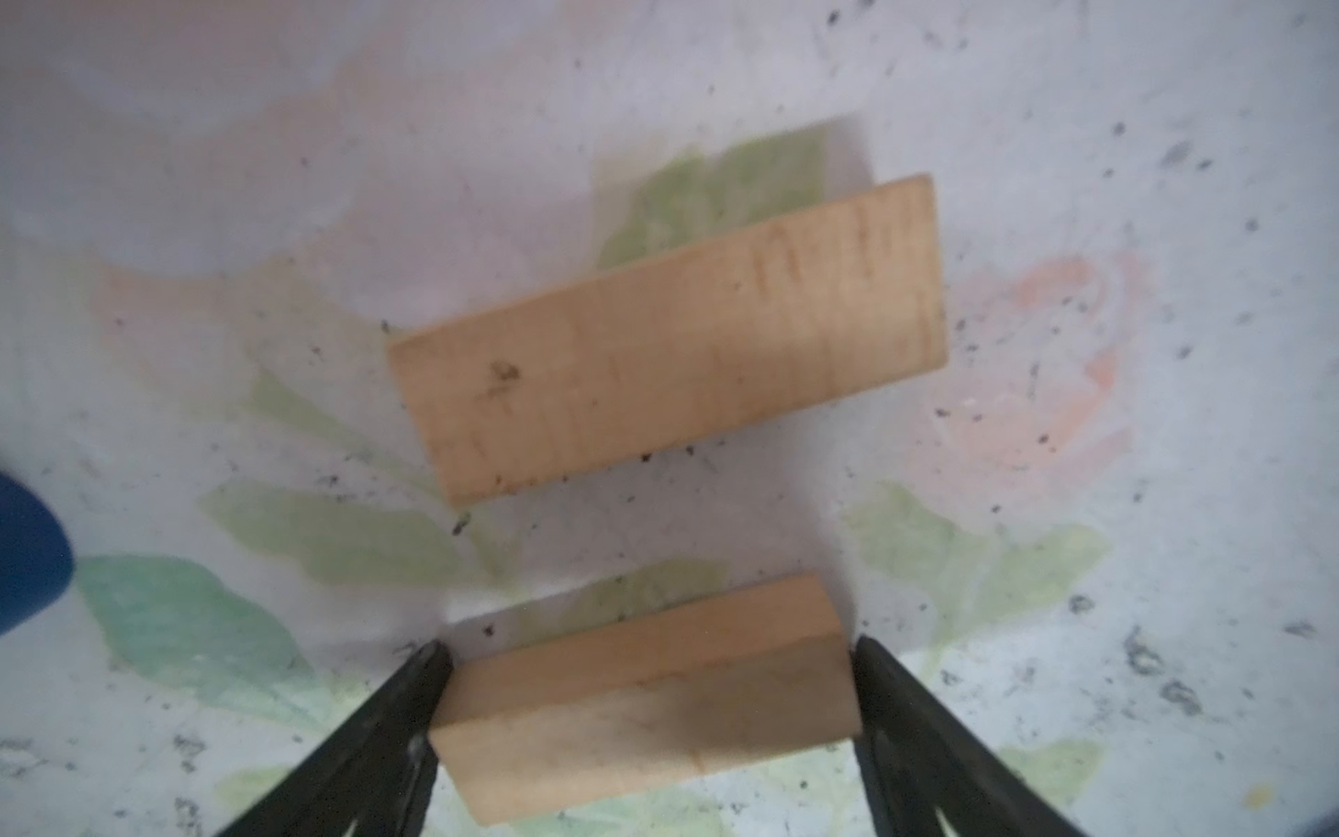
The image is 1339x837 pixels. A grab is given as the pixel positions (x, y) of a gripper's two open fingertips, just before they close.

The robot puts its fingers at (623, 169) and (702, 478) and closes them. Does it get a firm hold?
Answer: Yes

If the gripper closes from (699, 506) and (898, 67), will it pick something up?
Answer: Yes

